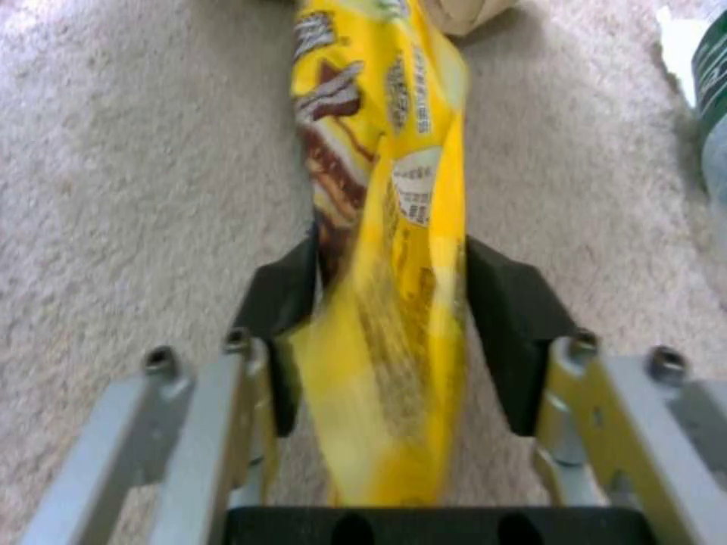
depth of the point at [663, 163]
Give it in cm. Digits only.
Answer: 19.1
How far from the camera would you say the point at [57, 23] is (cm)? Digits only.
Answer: 19.1
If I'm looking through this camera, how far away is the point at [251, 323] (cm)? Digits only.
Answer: 8.7
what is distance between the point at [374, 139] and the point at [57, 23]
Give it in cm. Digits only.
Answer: 18.9
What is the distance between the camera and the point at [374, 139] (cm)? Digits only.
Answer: 12.2
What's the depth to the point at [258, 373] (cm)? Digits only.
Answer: 7.9
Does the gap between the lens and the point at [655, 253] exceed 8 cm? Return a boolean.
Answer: true
